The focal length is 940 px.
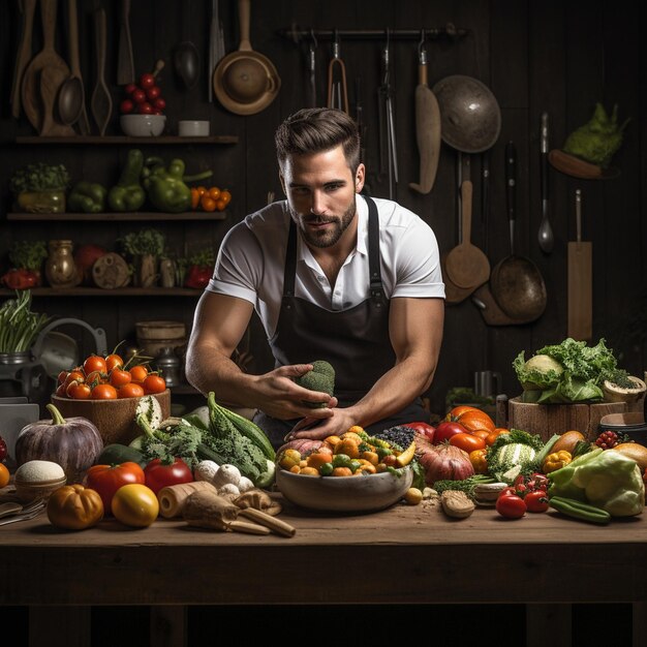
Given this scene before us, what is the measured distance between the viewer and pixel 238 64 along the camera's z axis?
499 cm

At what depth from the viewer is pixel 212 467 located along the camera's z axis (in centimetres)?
201

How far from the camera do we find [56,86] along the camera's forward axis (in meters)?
4.96

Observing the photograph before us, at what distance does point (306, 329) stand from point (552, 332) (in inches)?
103

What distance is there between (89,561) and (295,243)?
1.43 metres

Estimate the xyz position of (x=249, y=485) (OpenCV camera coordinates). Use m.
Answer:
(-0.16, 0.34, 1.99)

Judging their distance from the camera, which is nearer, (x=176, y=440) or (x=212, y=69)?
(x=176, y=440)

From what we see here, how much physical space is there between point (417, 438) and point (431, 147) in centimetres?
306

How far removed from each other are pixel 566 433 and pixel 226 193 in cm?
312

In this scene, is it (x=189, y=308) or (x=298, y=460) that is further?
(x=189, y=308)

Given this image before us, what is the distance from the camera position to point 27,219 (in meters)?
4.95

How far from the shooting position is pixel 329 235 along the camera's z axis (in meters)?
2.63

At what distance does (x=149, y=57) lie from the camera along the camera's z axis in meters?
5.07

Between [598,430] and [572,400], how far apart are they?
108 millimetres

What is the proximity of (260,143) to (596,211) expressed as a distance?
187 centimetres

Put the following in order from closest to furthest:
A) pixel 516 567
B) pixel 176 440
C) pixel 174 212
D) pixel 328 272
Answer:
pixel 516 567
pixel 176 440
pixel 328 272
pixel 174 212

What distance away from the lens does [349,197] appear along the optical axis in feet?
8.62

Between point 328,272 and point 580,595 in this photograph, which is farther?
point 328,272

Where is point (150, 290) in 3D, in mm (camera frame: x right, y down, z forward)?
(-906, -170, 4938)

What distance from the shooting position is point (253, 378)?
240cm

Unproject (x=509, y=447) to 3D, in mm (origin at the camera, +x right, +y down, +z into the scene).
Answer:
(423, 282, 2154)

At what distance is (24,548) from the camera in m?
1.70

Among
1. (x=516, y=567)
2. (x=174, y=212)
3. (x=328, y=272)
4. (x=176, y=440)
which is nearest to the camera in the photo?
(x=516, y=567)
